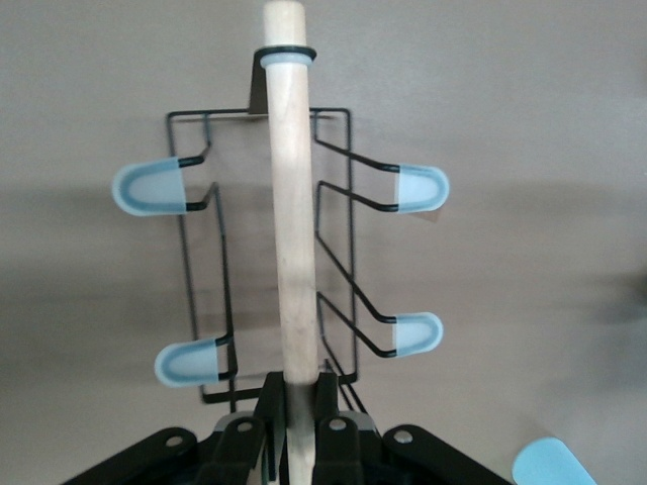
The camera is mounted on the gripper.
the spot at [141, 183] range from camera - 14.2 centimetres
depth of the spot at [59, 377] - 33.6 centimetres
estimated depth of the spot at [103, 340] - 33.4 centimetres
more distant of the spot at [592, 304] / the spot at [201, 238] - the spot at [592, 304]
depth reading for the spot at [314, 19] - 30.0 centimetres
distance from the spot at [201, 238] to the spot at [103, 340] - 12.4 centimetres
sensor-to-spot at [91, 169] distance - 29.8 centimetres
